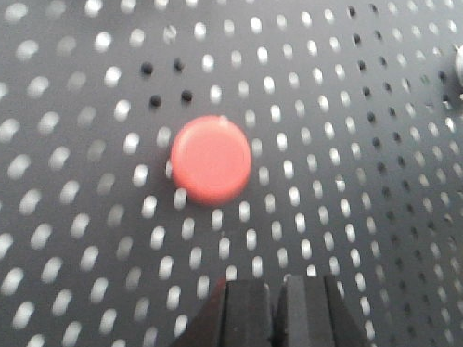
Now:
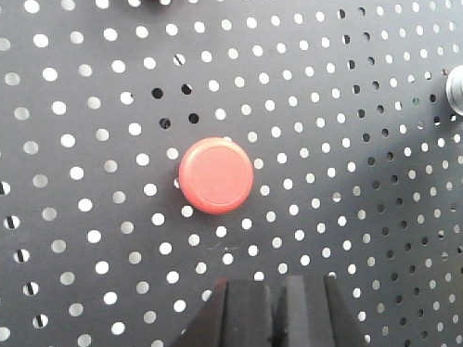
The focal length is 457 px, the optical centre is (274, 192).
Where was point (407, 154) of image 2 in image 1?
[414, 135]
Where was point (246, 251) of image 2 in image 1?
[243, 236]
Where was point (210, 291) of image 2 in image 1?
[206, 278]
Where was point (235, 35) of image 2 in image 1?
[231, 6]
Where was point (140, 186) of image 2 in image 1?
[130, 168]
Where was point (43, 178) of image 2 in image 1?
[25, 158]
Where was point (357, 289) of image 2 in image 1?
[360, 274]
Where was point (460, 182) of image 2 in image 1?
out of view
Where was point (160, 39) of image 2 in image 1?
[149, 9]
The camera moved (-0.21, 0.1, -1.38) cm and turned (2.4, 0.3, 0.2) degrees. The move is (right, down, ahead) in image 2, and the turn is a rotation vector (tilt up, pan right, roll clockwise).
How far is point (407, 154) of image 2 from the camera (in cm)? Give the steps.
In image 1: (414, 135)
Lens distortion: small
With the camera's turn undone = (414, 135) rotated by (-2.4, -0.3, -0.2) degrees = (411, 154)
Parallax in x = 411 − 407 = 4 px, too small to triangulate
Depth ≈ 32.6 cm
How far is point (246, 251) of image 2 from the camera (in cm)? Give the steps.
In image 1: (243, 236)
Lens distortion: small
With the camera's turn undone = (243, 236) rotated by (-2.4, -0.3, -0.2) degrees = (241, 256)
Parallax in x = 241 − 246 = -5 px, too small to triangulate
Depth ≈ 26.9 cm
